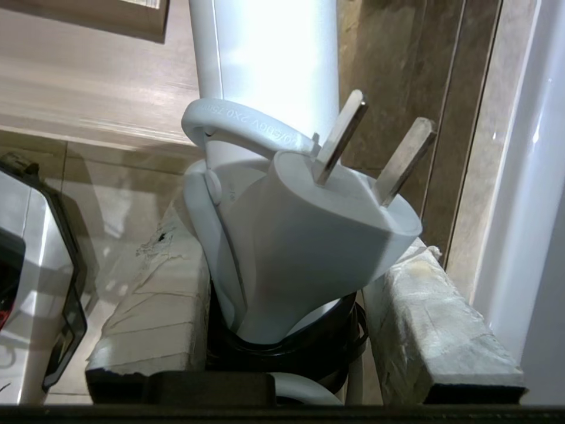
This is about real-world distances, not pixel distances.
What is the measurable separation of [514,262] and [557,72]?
0.695 ft

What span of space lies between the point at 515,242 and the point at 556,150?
0.113 meters

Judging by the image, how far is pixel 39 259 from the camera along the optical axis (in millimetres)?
629

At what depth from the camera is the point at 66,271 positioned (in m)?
0.679

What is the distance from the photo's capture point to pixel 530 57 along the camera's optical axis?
0.430m

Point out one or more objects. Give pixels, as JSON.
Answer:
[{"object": "hair dryer", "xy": [266, 65]}]

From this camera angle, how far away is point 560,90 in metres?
0.432

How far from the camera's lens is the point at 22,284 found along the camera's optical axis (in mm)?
625

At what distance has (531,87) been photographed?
1.424 ft

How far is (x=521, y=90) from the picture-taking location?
1.436 feet

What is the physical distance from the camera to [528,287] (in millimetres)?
467

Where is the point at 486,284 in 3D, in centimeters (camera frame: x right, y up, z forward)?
(23.9, -8.6, 46.6)

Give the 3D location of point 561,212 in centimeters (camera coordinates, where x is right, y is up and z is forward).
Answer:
(32.3, 0.0, 46.8)

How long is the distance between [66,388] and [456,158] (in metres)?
0.959

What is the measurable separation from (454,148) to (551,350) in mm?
260
